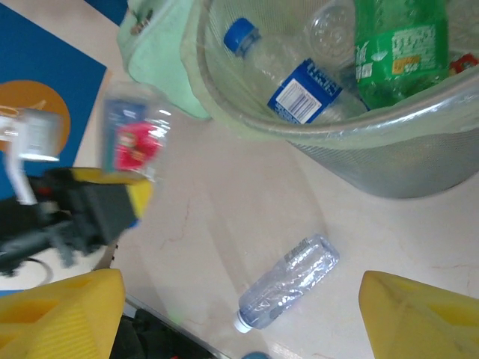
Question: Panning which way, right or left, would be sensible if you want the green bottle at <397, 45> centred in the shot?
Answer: right

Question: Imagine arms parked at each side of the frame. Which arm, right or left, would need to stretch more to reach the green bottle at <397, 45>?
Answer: left

